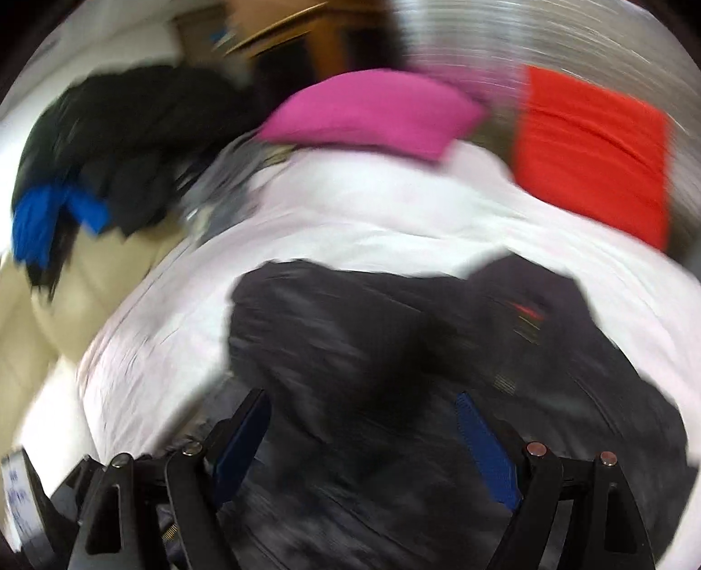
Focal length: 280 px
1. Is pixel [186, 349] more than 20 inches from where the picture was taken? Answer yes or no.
No.
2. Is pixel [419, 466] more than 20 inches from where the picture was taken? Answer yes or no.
No.
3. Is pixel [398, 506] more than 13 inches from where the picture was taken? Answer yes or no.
No.
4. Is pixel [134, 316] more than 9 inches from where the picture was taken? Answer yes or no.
Yes.
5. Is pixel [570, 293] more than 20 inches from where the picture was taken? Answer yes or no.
No.
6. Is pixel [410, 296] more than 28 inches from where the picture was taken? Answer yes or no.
No.
